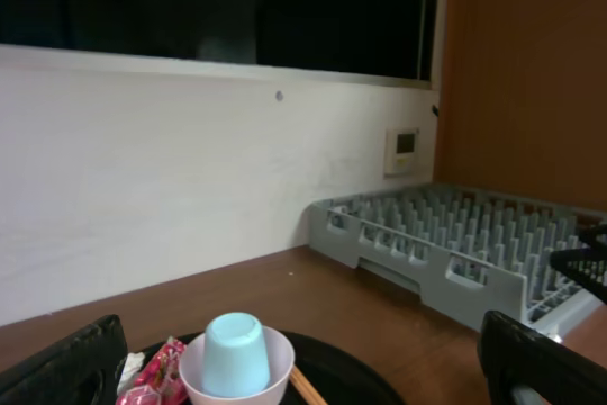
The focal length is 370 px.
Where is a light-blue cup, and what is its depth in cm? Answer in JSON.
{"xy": [237, 376], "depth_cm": 35.2}
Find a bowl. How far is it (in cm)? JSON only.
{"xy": [279, 349], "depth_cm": 40.8}
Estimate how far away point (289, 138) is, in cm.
76.5
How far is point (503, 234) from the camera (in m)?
0.73
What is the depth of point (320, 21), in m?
0.84
